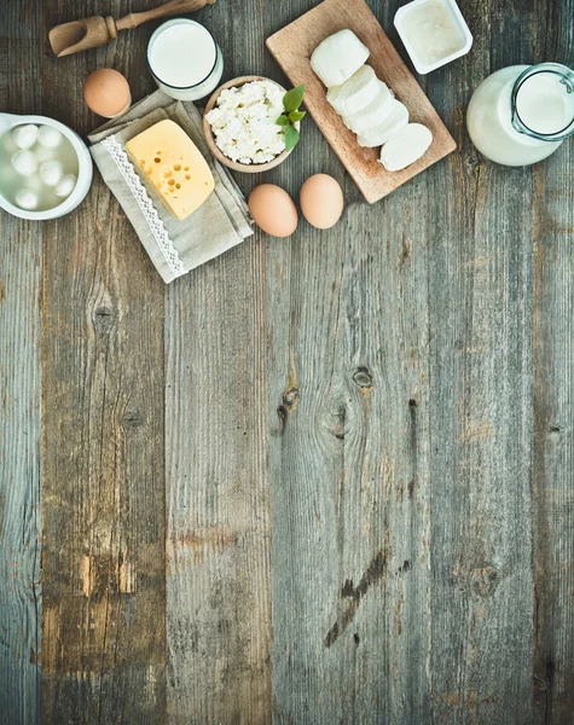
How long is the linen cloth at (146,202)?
17.9cm
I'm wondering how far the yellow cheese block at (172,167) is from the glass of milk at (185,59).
11.3cm
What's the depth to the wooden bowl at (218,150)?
95.0cm
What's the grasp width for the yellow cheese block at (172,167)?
6.0cm
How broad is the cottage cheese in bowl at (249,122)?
8.5cm
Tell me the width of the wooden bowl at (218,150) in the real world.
9.8cm
